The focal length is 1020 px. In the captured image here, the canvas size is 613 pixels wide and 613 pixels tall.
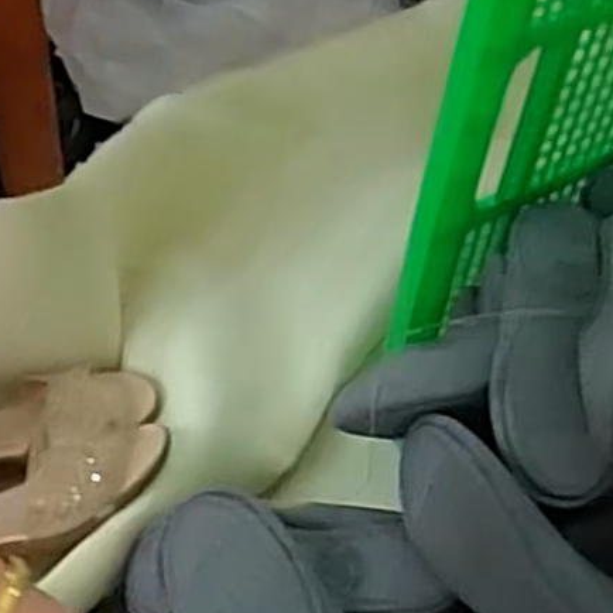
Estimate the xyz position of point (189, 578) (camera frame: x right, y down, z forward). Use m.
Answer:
(-0.077, 0.177, 0.690)

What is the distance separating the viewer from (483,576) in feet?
2.24

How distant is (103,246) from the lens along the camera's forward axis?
0.82 meters

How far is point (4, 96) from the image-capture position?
0.78 metres

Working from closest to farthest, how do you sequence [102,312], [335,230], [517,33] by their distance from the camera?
[517,33] → [102,312] → [335,230]

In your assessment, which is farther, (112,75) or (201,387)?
(112,75)

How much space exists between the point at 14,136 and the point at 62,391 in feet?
0.72

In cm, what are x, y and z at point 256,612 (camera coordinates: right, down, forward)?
(-3.3, 19.6, 68.0)

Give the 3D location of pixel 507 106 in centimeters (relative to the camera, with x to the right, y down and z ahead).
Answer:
(14.3, -14.2, 71.7)

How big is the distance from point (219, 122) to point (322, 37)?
0.757 feet

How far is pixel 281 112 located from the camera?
1118 mm

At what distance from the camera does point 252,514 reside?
0.69 meters

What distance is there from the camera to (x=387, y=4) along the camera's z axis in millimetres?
1450

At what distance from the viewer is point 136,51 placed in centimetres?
116.4

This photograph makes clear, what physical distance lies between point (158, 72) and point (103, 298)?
1.378 feet

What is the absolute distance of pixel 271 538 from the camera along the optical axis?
0.69 metres

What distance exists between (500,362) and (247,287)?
34.7cm

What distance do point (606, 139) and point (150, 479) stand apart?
451 mm

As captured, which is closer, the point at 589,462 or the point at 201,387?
the point at 589,462

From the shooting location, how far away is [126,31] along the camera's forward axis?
117.9cm

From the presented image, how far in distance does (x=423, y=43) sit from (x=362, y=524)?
683mm

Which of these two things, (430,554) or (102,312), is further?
(102,312)

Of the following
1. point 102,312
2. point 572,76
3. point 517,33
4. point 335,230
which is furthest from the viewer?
point 335,230
